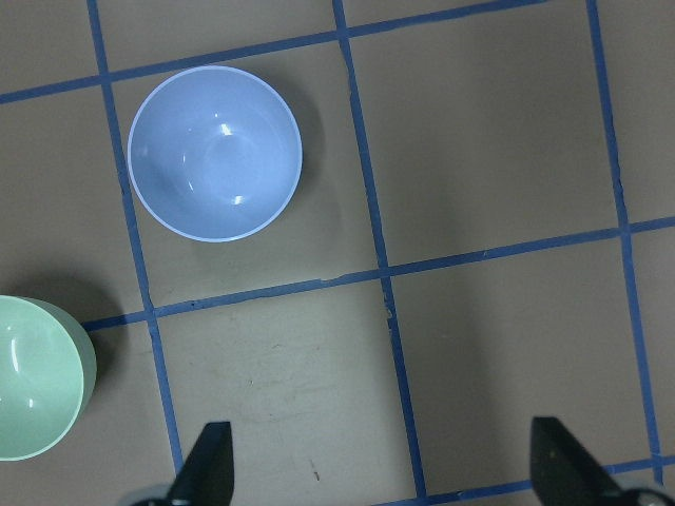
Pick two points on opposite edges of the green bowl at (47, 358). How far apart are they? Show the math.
True span ≈ 13.2 cm
Edge pixels: (47, 303), (47, 448)
Span in the image = 448 - 303 = 145 px
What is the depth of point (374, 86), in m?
0.484
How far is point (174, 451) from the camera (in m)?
0.506
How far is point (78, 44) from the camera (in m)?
0.489
